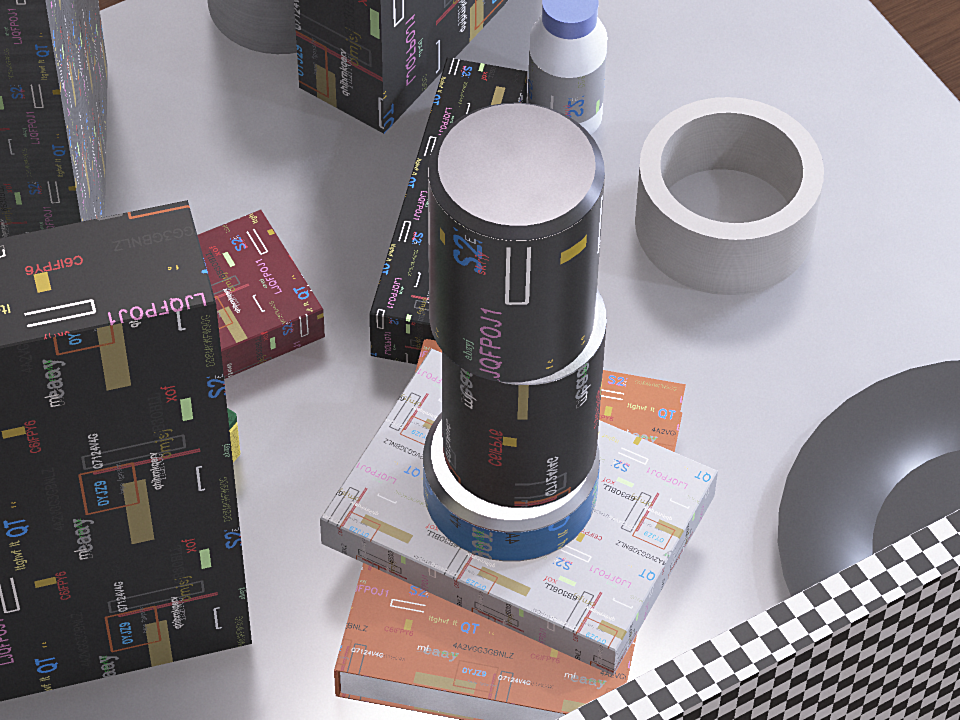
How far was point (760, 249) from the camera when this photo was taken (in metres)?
1.536

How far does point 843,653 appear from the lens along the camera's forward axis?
1.078 m

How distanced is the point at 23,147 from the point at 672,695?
0.510m

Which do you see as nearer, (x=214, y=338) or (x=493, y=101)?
(x=214, y=338)

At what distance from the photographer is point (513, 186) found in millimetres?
1214

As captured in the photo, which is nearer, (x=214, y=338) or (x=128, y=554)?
(x=214, y=338)

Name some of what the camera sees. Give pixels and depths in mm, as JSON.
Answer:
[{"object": "box", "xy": [257, 294], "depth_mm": 1529}]

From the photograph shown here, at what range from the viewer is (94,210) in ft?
5.012

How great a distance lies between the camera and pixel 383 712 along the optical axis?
4.645 ft

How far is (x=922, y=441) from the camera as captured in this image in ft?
4.929

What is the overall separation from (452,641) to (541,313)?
22.8 centimetres

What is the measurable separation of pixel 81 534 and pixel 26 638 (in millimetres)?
85

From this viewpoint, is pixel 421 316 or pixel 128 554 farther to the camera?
pixel 421 316

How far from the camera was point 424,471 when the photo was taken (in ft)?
4.595

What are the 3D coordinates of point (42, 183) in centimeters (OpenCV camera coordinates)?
(-21.3, -8.6, 142.3)

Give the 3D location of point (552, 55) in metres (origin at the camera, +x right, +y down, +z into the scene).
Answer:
(0.039, -0.164, 1.574)

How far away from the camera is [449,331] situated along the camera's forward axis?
50.24 inches

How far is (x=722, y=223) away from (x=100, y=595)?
1.285 ft
